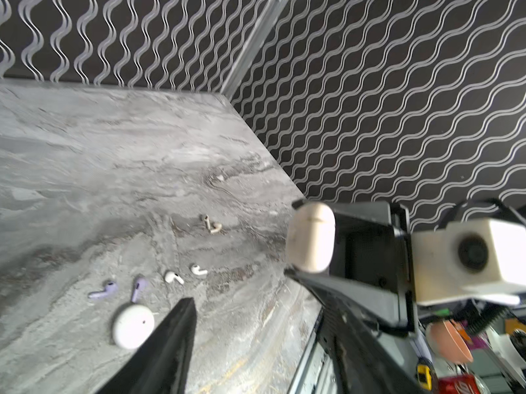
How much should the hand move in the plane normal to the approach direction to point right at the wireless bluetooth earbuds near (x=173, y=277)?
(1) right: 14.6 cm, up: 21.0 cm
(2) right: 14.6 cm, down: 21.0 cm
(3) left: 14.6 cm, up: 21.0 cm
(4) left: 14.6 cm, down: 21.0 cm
(4)
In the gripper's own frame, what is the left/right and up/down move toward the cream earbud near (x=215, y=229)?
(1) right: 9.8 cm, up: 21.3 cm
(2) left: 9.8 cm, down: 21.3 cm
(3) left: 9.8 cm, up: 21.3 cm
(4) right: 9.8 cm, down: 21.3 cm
(2)
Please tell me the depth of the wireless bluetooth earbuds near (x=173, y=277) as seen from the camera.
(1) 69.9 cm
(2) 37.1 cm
(2)
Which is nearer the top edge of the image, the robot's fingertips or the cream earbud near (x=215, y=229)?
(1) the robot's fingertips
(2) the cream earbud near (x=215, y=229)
(2)
